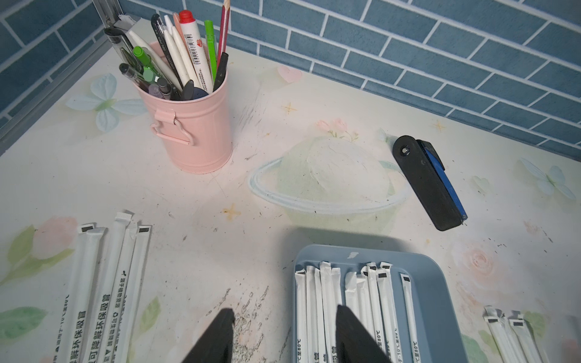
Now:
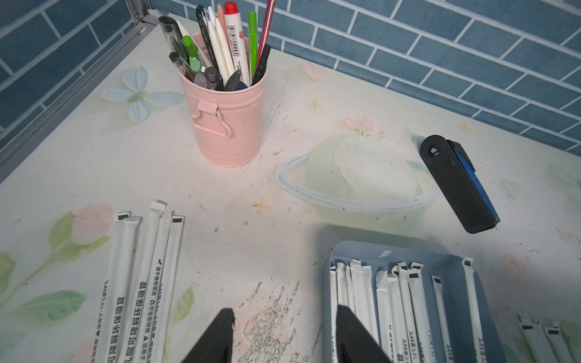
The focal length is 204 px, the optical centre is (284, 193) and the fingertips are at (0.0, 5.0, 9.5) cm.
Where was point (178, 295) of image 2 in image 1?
[143, 306]
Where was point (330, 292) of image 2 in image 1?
[297, 296]
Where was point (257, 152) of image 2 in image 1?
[228, 157]
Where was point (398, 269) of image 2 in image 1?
[367, 269]
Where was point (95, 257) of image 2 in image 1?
[57, 271]
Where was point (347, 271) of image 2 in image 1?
[316, 273]
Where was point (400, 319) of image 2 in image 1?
[368, 319]
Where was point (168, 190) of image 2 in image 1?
[135, 200]
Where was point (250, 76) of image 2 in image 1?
[211, 84]
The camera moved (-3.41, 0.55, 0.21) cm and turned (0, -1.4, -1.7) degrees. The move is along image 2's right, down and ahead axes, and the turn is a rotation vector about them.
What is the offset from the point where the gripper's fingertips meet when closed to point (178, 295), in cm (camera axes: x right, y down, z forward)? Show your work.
Same point in image 1: (143, 306)
Lens distortion: small
With the camera's turn undone = (143, 306) rotated by (0, 1.4, 1.7) degrees = (147, 300)
Disparity in x = 147 - 178 = -31 px
Pixels from centre = 147 - 284 = -137 px
Depth = (focal length * move right - pixels from centre * move ahead) / disparity = (204 * (-3.41) - (-137) * 0.21) / (-31) = (-695.64 - (-28.77)) / (-31) = -666.87 / (-31) = 21.5 cm
Right of the camera ≈ -11.1 cm
Down from the camera ≈ 10.0 cm
From the fingertips = (right, down, depth) - fingertips = (-11.1, 10.0, 21.5) - (0.0, 5.0, 9.5) = (-11.1, 5.0, 12.0) cm
Between the fingers? no
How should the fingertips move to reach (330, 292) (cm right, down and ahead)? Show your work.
Same point in image 1: (297, 296)
Lens distortion: small
With the camera's turn undone = (297, 296) rotated by (0, 1.4, 1.7) degrees = (299, 297)
Disparity in x = 299 - 330 = -31 px
Pixels from centre = 299 - 284 = 15 px
Depth = (focal length * move right - pixels from centre * move ahead) / disparity = (204 * (-3.41) - 15 * 0.21) / (-31) = (-695.64 - 3.15) / (-31) = -698.79 / (-31) = 22.5 cm
Right of the camera ≈ 5.2 cm
Down from the camera ≈ 10.2 cm
From the fingertips = (right, down, depth) - fingertips = (5.2, 10.2, 22.5) - (0.0, 5.0, 9.5) = (5.2, 5.2, 13.0) cm
Between the fingers? no
